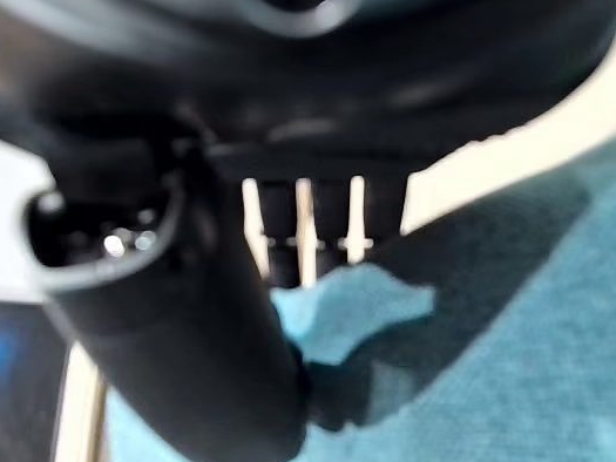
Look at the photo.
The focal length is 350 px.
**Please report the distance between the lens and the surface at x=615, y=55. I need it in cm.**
24.9 cm.

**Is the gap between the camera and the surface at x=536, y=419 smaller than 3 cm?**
No.

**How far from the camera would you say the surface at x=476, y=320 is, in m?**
0.078 m.

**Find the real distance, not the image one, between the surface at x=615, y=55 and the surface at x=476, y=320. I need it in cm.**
29.0 cm.

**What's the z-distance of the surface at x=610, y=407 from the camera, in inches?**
2.4 in.

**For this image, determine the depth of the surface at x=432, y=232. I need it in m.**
0.093 m.

